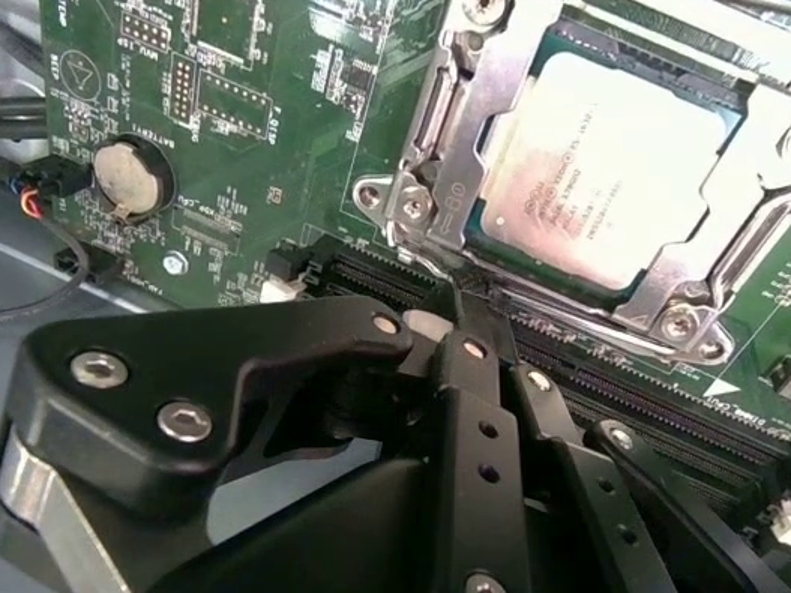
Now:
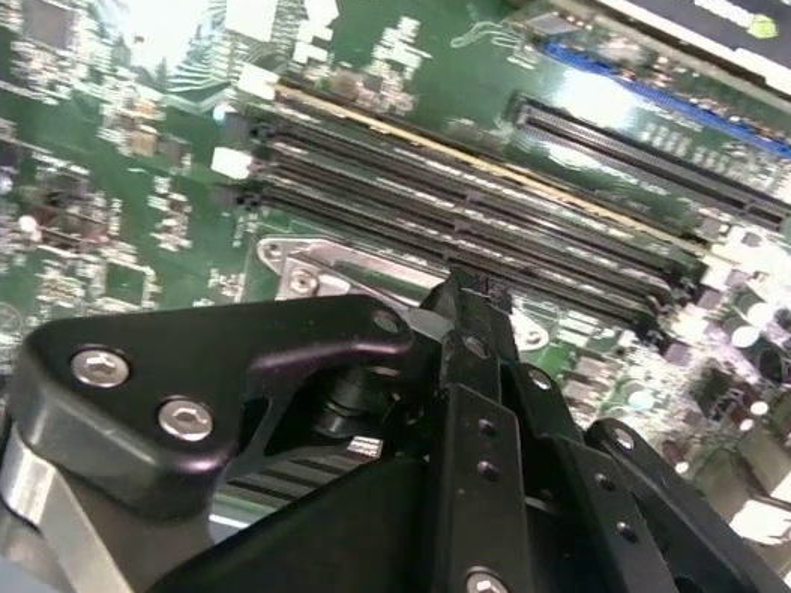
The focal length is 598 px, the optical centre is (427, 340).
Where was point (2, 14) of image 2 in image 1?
out of view
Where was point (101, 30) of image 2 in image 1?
out of view
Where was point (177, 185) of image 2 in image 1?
out of view
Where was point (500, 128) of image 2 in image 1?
out of view
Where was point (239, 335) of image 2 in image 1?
on the gripper
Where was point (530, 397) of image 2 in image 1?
on the gripper
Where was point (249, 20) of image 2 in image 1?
out of view
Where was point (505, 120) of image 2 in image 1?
out of view
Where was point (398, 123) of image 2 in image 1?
out of view
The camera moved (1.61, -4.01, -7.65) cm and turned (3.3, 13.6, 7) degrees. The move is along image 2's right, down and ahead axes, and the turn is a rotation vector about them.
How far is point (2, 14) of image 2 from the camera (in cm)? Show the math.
Same point in image 1: out of view, so can't triangulate
Estimated depth ~ 16.3 cm
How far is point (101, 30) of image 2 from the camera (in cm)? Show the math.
Same point in image 1: out of view, so can't triangulate
Estimated depth ~ 16.5 cm
